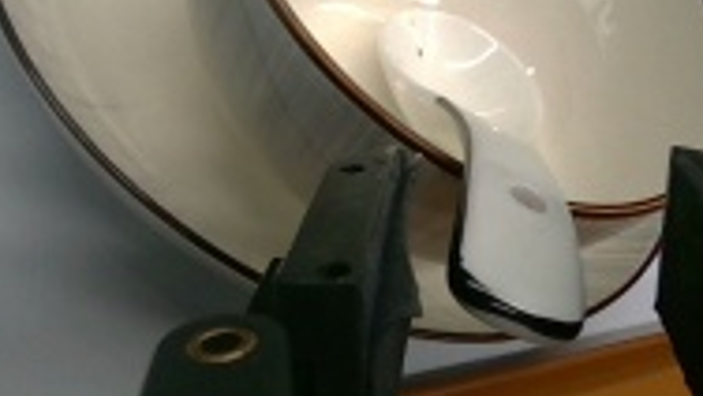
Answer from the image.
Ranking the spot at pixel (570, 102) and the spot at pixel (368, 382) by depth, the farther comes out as the spot at pixel (570, 102).
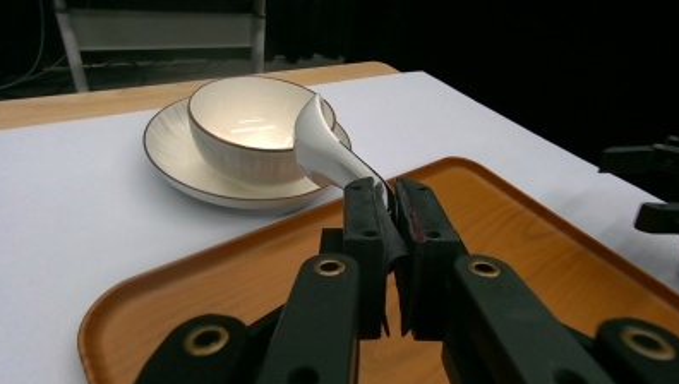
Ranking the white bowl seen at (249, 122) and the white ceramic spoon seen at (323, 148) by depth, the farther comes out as the white bowl.
